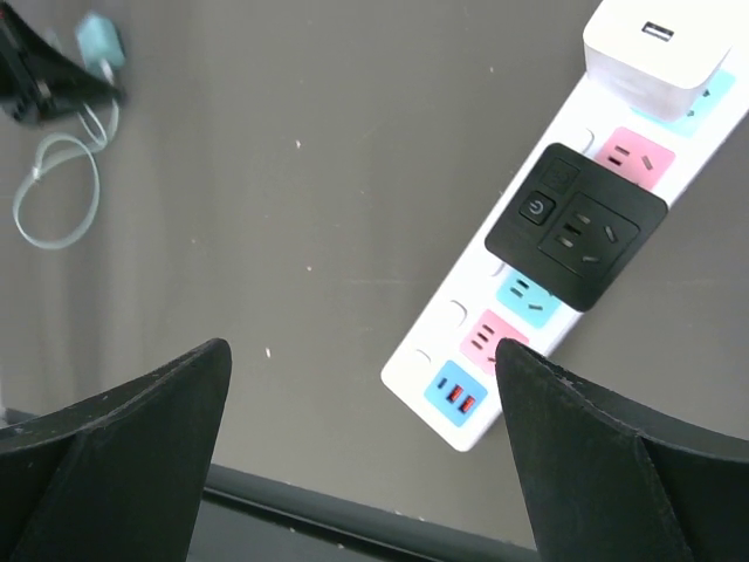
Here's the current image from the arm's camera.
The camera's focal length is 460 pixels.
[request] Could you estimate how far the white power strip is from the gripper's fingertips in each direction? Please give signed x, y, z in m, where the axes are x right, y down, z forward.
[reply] (0.073, -0.008, 0.137)
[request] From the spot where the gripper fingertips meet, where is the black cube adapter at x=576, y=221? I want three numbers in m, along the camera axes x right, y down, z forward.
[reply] (0.094, -0.048, 0.055)
